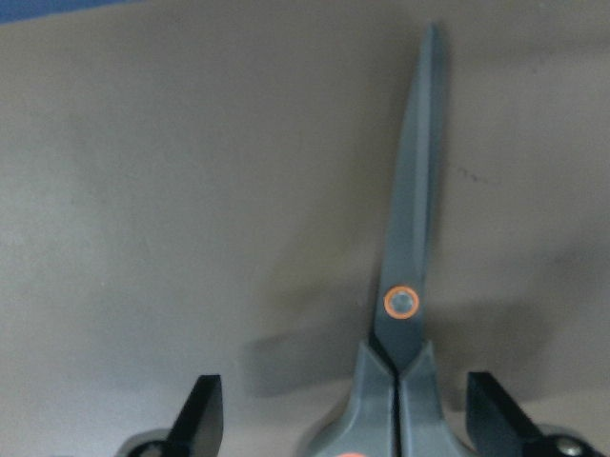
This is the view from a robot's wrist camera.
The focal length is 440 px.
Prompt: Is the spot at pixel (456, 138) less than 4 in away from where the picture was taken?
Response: nope

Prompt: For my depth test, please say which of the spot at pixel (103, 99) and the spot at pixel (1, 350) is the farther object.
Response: spot at pixel (1, 350)

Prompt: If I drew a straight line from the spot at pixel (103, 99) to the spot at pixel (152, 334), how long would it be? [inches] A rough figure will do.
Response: 3

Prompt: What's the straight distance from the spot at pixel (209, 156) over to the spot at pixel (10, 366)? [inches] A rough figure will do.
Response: 4

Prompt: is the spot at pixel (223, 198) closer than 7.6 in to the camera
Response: yep

